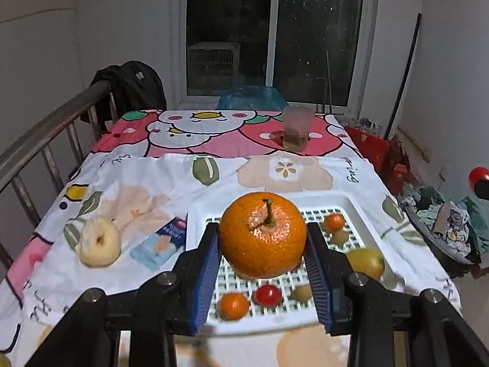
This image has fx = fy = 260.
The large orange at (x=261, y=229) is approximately 3.8 cm in width.
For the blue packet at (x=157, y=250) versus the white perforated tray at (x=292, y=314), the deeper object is the blue packet.
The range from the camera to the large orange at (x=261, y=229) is 10.3 cm.
